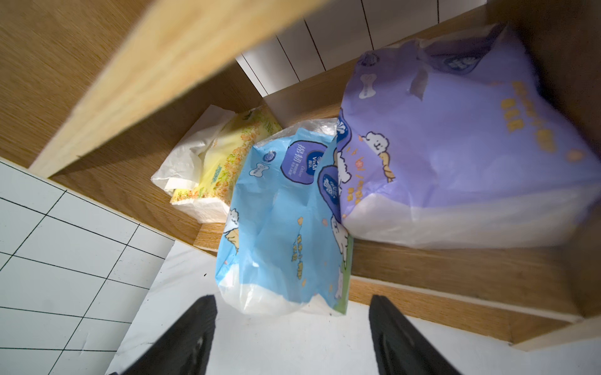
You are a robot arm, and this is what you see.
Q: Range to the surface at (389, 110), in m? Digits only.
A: 0.132
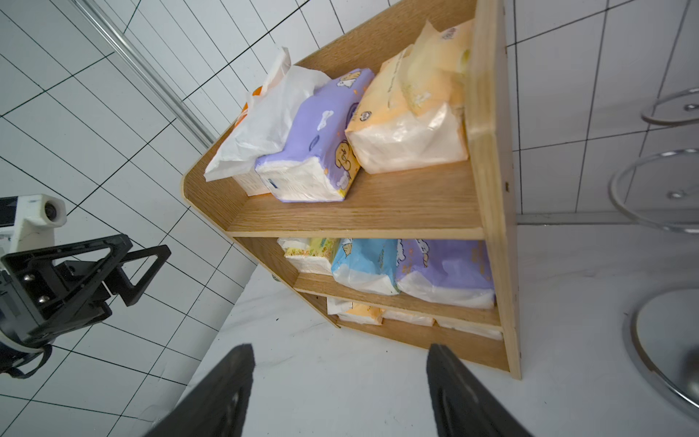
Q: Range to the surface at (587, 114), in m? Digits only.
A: 0.344
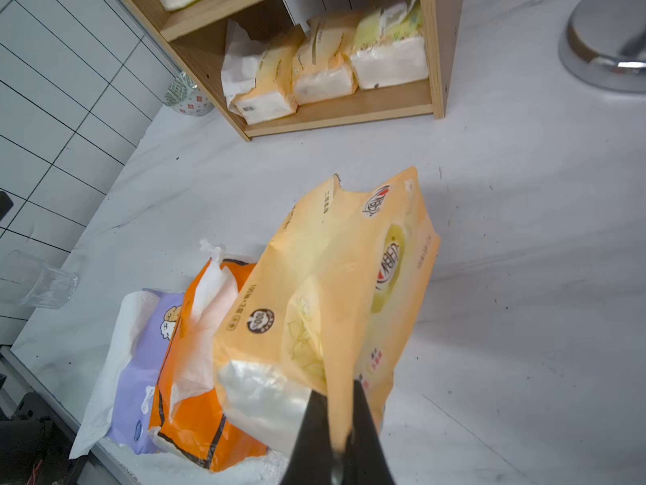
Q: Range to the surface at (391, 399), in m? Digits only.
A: 0.220
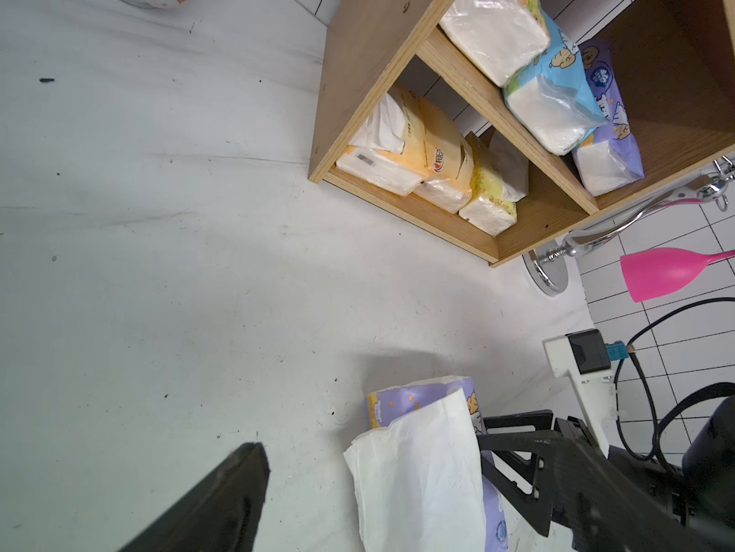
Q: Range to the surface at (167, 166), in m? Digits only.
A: 0.260
